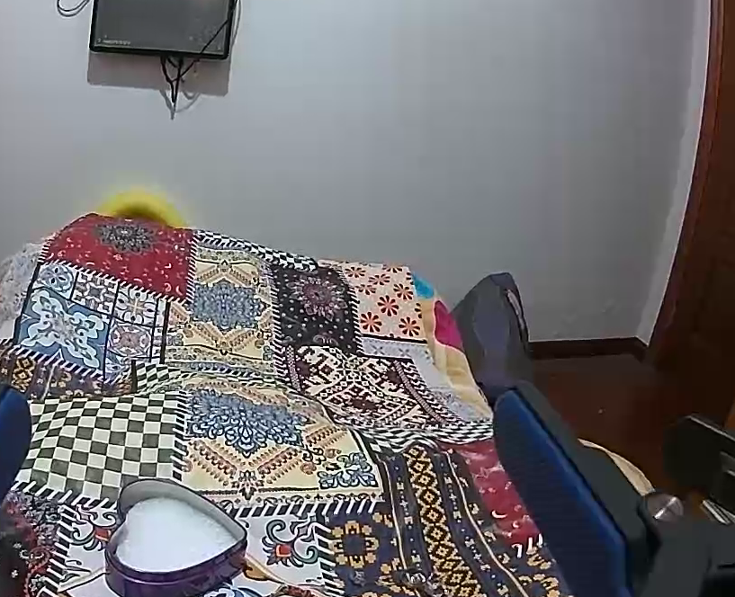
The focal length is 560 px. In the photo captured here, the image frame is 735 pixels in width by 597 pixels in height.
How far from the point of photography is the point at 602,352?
2286 mm

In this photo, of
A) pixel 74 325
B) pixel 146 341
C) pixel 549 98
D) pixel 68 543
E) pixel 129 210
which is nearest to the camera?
pixel 68 543

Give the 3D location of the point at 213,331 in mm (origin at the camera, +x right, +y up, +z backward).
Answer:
(-230, -52, -814)

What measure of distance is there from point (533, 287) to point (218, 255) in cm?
142.4

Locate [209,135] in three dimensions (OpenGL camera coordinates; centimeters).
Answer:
(-45.5, 47.5, -151.2)

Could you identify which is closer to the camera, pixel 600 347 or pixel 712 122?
pixel 712 122

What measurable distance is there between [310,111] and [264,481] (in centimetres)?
133.3

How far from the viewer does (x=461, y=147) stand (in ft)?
5.735

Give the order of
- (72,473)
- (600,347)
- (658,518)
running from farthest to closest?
(600,347)
(72,473)
(658,518)

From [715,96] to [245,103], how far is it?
1.849 metres

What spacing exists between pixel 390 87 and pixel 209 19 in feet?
1.928

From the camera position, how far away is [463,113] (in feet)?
5.596

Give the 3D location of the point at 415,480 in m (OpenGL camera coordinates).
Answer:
(0.048, -0.166, -0.486)

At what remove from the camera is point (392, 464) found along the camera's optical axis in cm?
49.2

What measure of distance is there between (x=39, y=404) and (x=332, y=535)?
11.96 inches

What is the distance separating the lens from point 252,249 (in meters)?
1.010

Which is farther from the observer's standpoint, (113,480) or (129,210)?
(129,210)

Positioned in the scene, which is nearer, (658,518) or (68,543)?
(658,518)

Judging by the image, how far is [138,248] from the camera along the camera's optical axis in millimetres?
867

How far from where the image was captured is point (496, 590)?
0.375m

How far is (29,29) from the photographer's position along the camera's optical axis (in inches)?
48.27

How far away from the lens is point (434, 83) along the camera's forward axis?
1.640 metres

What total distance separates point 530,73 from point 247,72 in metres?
0.950
